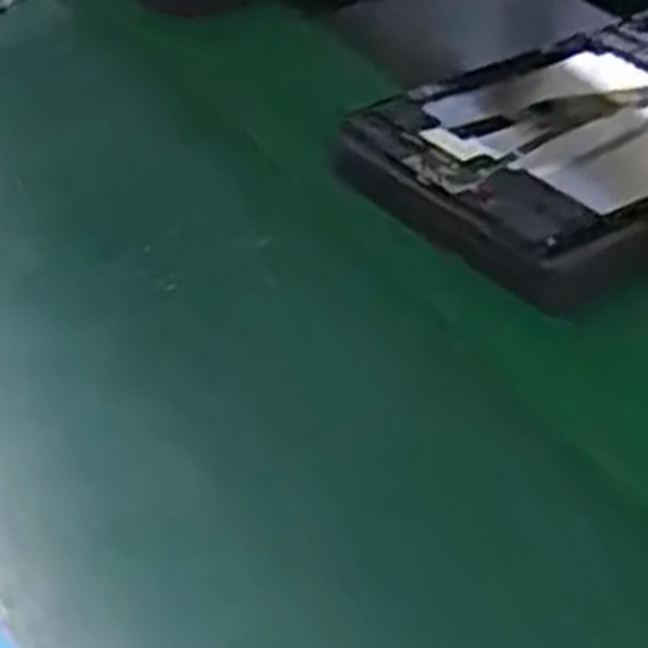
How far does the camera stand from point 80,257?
0.54 meters

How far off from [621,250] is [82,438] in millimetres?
249

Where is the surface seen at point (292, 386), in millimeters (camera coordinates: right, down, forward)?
(-13, 25, 491)

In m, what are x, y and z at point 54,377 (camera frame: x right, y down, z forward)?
(-0.108, 0.021, 0.480)

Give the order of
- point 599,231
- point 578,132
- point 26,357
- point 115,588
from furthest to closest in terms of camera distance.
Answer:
point 578,132 → point 599,231 → point 26,357 → point 115,588

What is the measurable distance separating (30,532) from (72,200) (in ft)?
0.66

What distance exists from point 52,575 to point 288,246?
207 millimetres

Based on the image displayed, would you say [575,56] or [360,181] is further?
[575,56]

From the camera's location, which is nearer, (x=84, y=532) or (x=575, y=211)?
(x=84, y=532)

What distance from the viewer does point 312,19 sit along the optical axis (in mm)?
836

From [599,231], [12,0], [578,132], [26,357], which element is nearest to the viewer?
[26,357]

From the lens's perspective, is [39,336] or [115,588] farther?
[39,336]

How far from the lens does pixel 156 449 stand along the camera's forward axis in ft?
1.49

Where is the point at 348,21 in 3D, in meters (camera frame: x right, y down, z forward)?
(0.017, -0.215, 0.849)

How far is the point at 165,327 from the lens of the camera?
506 mm

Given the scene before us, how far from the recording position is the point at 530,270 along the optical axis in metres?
0.54

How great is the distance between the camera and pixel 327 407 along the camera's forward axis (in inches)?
19.00

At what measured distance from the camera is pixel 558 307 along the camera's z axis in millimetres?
529

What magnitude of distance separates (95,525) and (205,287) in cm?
13.7

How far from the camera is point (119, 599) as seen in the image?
0.40m

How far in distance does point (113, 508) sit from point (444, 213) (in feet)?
0.71

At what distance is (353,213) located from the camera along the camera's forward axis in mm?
577

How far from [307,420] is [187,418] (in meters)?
0.05
